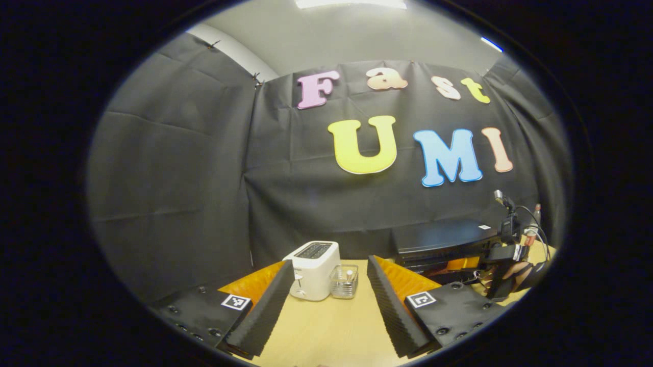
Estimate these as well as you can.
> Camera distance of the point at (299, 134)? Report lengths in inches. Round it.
34
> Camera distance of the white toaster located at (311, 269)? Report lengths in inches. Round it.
16
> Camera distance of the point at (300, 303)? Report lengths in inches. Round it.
16
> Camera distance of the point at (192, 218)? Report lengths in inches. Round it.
20
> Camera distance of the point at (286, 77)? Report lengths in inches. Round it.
39
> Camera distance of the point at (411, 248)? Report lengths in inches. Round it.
14
